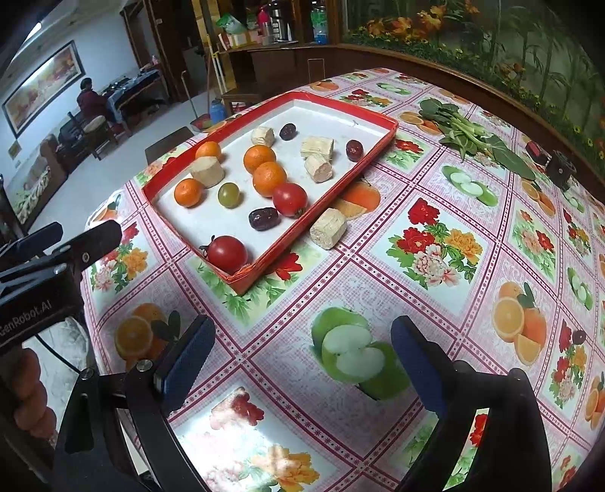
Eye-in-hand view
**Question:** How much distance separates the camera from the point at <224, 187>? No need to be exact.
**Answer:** Its depth is about 22cm.

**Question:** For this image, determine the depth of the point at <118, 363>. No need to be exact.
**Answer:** The depth is 14cm.

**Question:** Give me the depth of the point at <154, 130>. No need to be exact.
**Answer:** It's about 224cm away.

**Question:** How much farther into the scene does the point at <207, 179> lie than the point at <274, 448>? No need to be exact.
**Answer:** 13cm, approximately.

